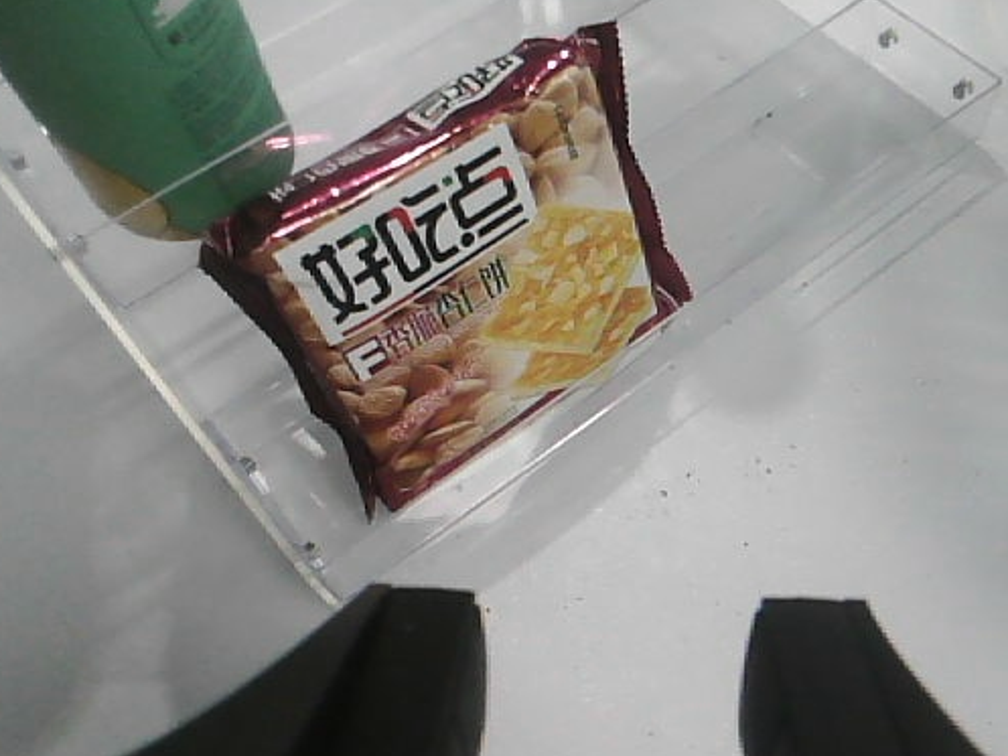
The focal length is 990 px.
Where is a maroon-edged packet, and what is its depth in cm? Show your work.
Location: (463, 264)
Opposite edges: (294, 374), (633, 159)
Size in the image = √((633 - 294)² + (374 - 159)²) = 401 px
Real size ≈ 13.3 cm
Depth = focal length · real size / size in the image = 990 · 13.3 / 401 = 32.8 cm
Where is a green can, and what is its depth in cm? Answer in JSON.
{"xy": [147, 86], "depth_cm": 26.4}
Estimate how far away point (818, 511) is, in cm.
37.0
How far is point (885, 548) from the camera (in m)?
0.362
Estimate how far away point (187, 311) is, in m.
0.427
